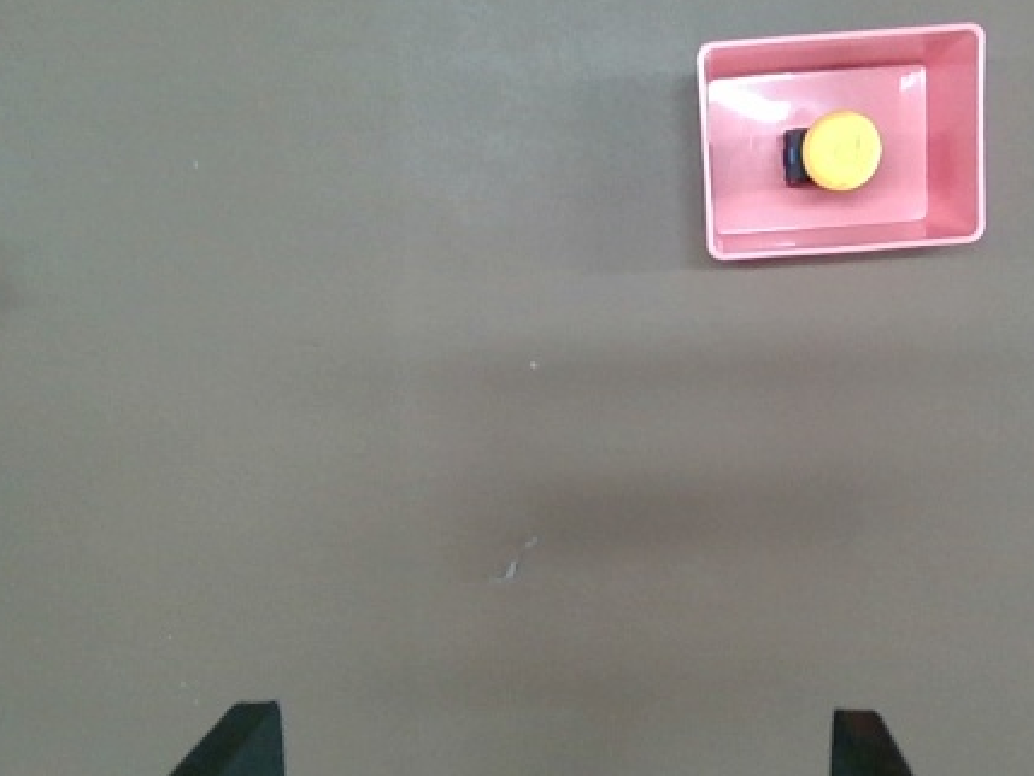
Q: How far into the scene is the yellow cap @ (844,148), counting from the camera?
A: The yellow cap @ (844,148) sits about 46.2 centimetres away.
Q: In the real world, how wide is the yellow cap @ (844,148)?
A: That'd be about 3.9 centimetres.
